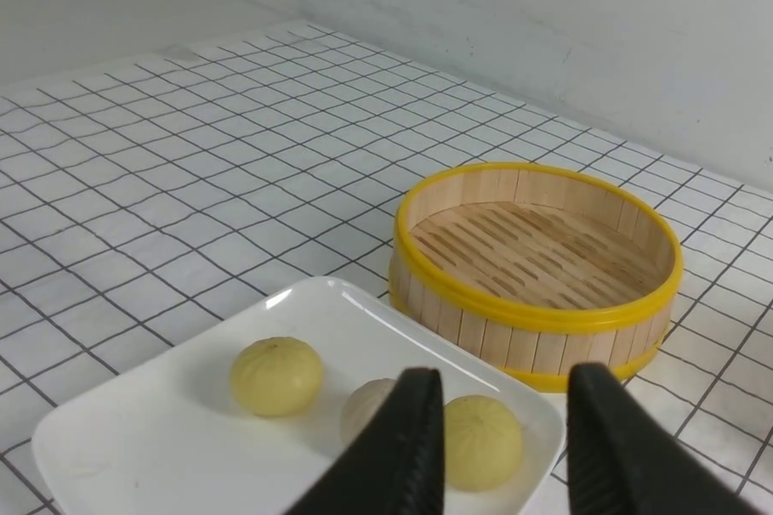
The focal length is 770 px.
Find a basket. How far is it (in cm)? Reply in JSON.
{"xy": [538, 265], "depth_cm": 61.3}
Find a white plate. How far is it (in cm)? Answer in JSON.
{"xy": [149, 448], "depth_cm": 44.6}
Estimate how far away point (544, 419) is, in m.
0.481
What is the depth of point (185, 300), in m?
0.579
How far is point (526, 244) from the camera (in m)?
0.640
